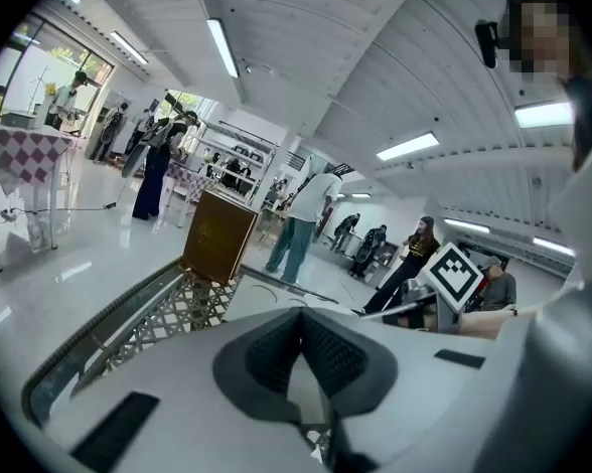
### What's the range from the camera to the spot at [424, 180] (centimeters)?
It's about 269.7 centimeters away.

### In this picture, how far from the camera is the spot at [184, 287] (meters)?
That's 0.326 meters.

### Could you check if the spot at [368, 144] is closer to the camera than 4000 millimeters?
yes

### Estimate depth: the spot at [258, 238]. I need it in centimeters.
It's roughly 320.6 centimeters from the lens.

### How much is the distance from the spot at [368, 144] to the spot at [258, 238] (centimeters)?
About 314.2 centimeters, straight-line.

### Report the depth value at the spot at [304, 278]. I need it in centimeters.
248.6 centimeters.

